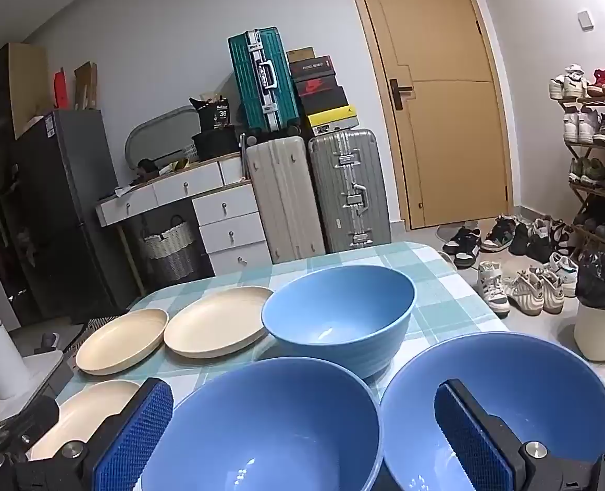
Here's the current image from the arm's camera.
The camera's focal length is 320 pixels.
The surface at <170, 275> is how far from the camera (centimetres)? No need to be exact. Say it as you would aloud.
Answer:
One hundred eighty centimetres.
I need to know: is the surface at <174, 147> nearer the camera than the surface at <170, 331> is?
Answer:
Nope.
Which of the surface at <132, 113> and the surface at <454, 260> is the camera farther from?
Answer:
The surface at <132, 113>.
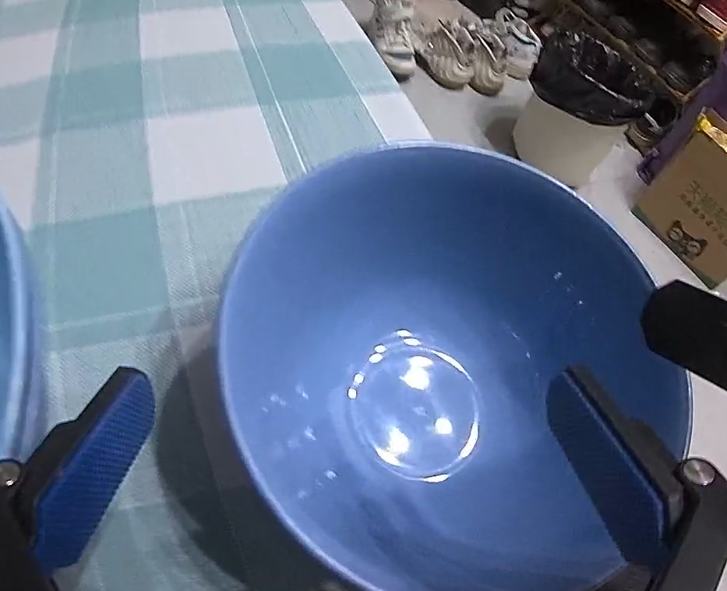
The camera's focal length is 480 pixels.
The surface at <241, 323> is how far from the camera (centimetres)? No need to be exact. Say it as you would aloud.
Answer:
Fourteen centimetres.
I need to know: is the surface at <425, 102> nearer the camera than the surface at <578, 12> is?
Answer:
Yep.
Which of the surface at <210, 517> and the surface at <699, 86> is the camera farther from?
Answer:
The surface at <699, 86>.
